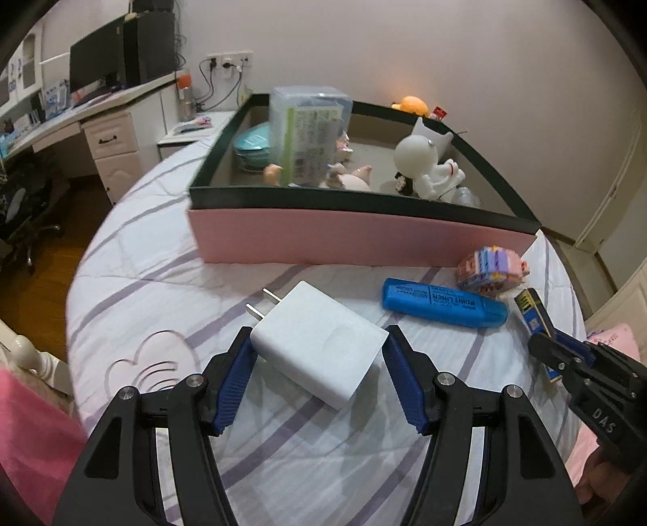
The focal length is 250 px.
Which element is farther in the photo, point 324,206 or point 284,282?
point 284,282

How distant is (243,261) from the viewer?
0.526 ft

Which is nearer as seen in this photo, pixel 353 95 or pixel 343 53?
pixel 343 53

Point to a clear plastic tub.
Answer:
(307, 134)

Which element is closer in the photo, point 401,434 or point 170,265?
point 401,434

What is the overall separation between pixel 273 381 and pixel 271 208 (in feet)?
0.299

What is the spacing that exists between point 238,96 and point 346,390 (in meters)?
1.416

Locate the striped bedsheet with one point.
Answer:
(162,291)

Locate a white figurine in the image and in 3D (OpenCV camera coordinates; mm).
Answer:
[421, 162], at (96, -96, 203)

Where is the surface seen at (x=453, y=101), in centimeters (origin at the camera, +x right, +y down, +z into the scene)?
(76.3, -92.9, 102.9)

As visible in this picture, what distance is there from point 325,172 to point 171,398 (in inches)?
7.80

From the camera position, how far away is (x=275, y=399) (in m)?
0.110

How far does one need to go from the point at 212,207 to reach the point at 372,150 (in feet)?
0.794

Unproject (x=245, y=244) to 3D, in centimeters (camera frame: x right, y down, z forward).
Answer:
(-4.5, -1.3, 15.0)

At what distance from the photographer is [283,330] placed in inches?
4.01

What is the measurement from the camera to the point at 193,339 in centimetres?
12.2

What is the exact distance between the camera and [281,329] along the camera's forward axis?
10.2 centimetres

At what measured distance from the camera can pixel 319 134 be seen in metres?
0.174

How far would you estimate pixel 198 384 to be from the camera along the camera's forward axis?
0.070m

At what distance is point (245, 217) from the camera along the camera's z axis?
0.439 feet
